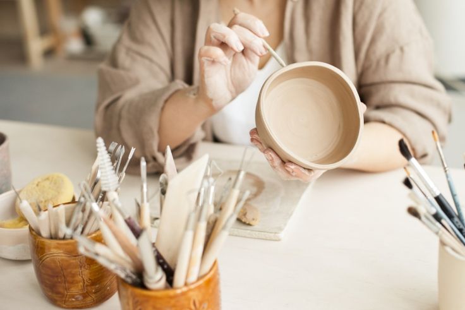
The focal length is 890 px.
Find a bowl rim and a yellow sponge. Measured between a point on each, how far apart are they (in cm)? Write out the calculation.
Bowl rim: pixel (287, 149), depth ≈ 107.5 cm
Yellow sponge: pixel (47, 191), depth ≈ 114.7 cm
Offset in the image plane ≈ 31.3 cm
Depth offset = 114.7 - 107.5 = 7.2 cm
Distance = √(offset in the image plane² + depth offset²) = √(31.3² + 7.2²) = 32.1 cm
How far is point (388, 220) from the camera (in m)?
1.171
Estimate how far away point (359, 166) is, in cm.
126.9
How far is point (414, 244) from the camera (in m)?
1.118
